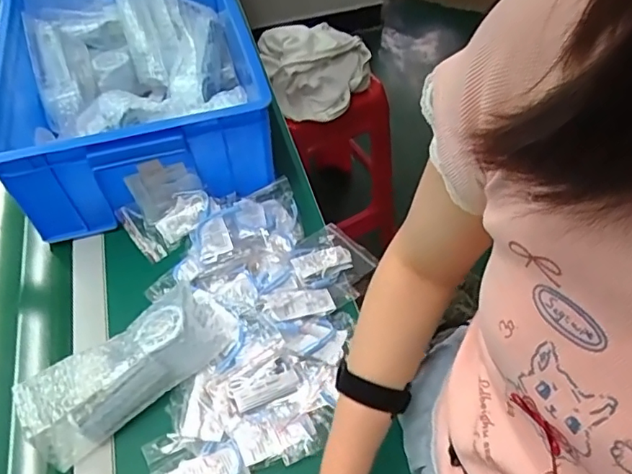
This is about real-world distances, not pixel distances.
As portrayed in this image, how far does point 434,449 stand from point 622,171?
31.3cm

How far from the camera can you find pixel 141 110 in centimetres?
79.4

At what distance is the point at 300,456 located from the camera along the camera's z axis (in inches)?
21.52

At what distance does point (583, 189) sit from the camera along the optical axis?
20.4 centimetres

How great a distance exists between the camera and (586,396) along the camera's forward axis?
0.242 m

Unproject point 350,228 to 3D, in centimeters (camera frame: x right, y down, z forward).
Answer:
(9.4, -2.3, 146.9)

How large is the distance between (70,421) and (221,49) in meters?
0.601

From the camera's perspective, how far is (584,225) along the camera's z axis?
0.208m

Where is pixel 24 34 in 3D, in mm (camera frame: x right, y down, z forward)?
(-435, -303, 805)

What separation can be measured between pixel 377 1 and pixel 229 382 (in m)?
2.149

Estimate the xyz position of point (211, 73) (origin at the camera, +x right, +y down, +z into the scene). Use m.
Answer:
(-0.166, -0.259, 0.853)

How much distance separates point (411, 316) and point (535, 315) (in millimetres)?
190

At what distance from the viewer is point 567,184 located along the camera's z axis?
0.677ft

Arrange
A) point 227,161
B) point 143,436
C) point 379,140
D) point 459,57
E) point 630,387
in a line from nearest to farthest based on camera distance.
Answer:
point 630,387 < point 459,57 < point 143,436 < point 227,161 < point 379,140

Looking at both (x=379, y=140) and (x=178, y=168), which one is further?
(x=379, y=140)

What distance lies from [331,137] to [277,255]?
620mm

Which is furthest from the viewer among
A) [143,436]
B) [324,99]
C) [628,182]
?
[324,99]

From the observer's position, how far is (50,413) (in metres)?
0.530

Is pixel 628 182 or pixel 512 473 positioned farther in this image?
pixel 512 473

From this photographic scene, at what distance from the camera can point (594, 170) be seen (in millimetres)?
202

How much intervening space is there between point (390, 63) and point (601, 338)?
2124 millimetres

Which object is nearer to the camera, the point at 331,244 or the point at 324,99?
the point at 331,244

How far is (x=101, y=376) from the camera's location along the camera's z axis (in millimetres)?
543
